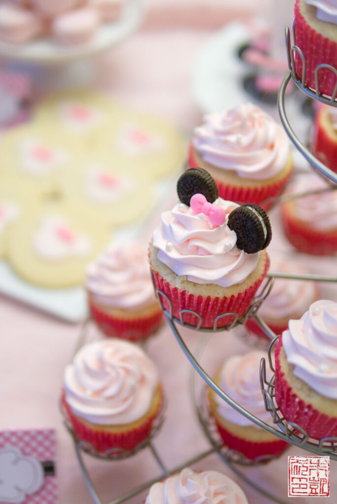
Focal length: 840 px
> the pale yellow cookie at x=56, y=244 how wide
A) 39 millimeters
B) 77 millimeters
B)
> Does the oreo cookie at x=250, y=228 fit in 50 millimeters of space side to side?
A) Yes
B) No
A)
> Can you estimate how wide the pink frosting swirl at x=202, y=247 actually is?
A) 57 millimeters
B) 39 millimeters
A)
